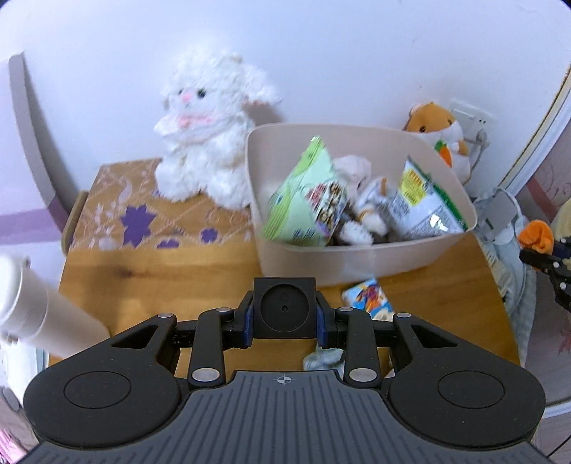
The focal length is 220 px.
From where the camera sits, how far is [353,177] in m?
0.29

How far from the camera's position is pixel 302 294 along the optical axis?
0.12 metres

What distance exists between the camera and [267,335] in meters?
0.11

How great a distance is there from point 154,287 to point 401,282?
34.1 centimetres

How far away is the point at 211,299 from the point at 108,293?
0.15 metres

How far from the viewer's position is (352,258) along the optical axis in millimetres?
197

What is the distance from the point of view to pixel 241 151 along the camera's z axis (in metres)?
0.28

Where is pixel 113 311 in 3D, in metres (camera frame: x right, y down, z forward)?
(-0.226, 0.099, 0.218)

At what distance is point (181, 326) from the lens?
0.08 meters

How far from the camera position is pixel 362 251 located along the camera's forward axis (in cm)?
18.8

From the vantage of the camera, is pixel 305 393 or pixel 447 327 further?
pixel 447 327

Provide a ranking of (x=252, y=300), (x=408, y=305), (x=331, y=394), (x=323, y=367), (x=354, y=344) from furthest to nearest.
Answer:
(x=408, y=305), (x=323, y=367), (x=252, y=300), (x=354, y=344), (x=331, y=394)

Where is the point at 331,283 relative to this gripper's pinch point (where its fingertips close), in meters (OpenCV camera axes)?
(0.057, 0.019, 0.118)

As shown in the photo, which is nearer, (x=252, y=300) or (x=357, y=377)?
(x=357, y=377)

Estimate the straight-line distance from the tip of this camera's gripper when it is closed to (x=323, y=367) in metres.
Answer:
0.12

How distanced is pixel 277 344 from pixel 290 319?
0.14 meters

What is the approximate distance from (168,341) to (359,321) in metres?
0.08

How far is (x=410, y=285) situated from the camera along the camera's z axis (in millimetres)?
280

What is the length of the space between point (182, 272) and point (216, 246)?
0.06 meters

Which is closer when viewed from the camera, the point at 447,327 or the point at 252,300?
the point at 252,300

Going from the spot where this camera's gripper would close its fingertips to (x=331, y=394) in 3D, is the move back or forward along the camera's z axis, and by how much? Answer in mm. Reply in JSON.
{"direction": "back", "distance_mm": 83}

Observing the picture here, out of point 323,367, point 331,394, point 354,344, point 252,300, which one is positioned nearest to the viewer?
point 331,394

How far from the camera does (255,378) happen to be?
55 mm

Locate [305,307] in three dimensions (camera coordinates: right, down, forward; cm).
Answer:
(1.2, 3.7, 11.3)

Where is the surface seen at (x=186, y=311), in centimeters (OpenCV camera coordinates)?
(-11.8, 9.0, 24.2)

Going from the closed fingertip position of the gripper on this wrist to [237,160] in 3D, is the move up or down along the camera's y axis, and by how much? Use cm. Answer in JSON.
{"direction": "up", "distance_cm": 14.3}
